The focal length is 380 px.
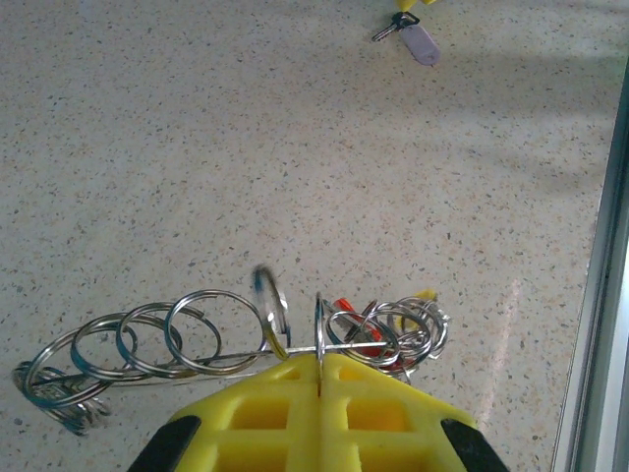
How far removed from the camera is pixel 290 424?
6.3 cm

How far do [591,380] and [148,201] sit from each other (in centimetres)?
32.9

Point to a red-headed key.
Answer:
[344,308]

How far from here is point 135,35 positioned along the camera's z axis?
35.7cm

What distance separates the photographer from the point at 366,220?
0.924 feet

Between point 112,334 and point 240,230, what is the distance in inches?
4.26

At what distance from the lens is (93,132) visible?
312 millimetres

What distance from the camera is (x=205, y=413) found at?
0.064 meters

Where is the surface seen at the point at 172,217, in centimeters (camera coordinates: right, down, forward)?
(-10.5, -1.3, 28.2)

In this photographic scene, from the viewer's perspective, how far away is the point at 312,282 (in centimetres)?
26.3

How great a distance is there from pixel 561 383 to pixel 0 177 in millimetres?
427

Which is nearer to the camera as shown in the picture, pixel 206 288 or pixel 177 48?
pixel 206 288

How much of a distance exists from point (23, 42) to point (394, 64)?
1.129ft

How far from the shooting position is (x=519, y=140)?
12.26 inches

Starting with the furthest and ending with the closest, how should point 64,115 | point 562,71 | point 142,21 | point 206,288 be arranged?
point 142,21 → point 562,71 → point 64,115 → point 206,288

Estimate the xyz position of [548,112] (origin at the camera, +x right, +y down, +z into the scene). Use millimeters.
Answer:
(200, -105, 323)

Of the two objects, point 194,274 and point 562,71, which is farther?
point 562,71

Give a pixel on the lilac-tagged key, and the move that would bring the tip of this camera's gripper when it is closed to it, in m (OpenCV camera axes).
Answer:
(418, 41), offset (0.096, -0.215, 0.261)

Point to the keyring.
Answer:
[227,357]

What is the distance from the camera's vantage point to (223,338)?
24.8 centimetres
